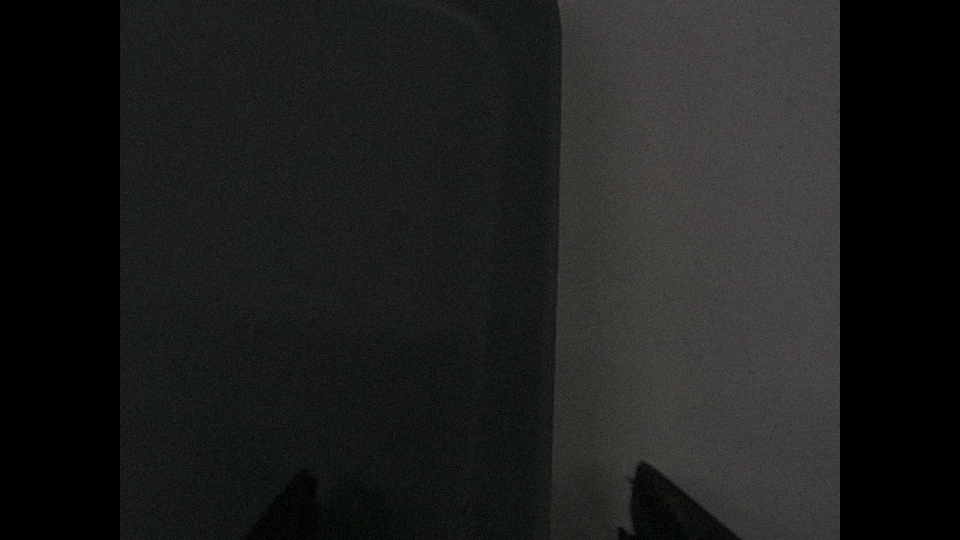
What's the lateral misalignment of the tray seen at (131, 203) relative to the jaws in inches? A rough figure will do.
Close to 2 inches to the left.
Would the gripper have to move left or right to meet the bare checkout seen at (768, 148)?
It's right for the bare checkout seen at (768, 148).
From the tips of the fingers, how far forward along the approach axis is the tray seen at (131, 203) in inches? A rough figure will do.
About 2 inches along the axis.
